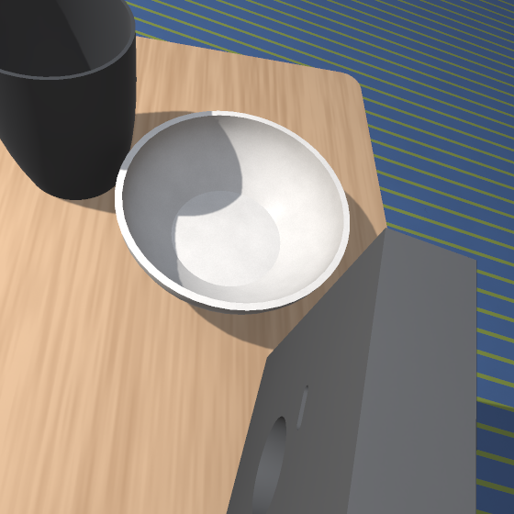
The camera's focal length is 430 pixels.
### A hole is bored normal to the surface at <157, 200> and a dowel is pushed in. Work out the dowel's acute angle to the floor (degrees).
45

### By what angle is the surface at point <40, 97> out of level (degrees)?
90

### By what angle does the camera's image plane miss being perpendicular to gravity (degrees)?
30

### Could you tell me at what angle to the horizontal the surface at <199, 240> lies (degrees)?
0

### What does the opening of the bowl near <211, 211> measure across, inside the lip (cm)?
12.8

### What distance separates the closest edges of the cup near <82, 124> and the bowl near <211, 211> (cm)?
0.7

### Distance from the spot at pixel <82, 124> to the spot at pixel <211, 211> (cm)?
10.2

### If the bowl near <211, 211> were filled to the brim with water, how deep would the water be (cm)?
4.3

